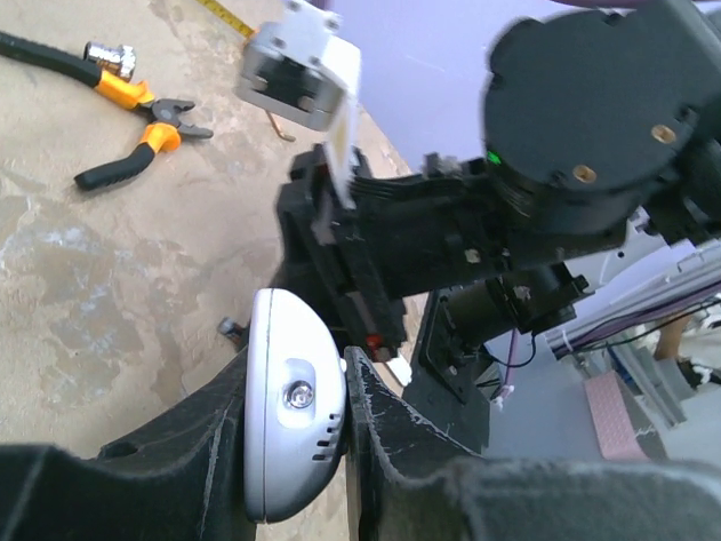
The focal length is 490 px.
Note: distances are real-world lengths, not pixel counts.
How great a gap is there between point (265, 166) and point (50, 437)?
0.282 metres

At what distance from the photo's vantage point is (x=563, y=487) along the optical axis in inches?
1.29

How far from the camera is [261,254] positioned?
0.356 metres

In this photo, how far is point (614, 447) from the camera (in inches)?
29.51

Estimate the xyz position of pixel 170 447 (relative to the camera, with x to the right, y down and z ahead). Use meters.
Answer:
(-0.029, 0.027, 0.072)

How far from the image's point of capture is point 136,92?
1.026ft

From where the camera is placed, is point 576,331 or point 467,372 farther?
point 576,331

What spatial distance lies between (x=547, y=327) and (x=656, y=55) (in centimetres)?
37.5

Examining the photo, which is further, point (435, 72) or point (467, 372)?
point (435, 72)

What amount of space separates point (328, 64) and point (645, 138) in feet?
0.347

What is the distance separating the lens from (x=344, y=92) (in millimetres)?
185

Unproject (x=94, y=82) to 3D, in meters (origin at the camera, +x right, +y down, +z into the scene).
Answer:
(-0.168, -0.118, 0.299)

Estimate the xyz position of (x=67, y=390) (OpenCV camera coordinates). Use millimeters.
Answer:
(-127, 52, 204)

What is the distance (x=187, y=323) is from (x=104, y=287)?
4.9cm

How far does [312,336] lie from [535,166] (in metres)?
0.087

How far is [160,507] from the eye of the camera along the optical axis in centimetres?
4.6

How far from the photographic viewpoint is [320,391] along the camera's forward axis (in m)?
0.093

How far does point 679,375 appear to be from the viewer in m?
1.295

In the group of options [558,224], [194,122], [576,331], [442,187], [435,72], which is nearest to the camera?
[558,224]

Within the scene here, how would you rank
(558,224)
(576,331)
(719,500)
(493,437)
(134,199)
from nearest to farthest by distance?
(719,500)
(558,224)
(134,199)
(493,437)
(576,331)

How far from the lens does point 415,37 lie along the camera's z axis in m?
0.695

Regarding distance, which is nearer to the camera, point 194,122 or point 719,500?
point 719,500

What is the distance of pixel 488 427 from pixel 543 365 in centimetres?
29.5
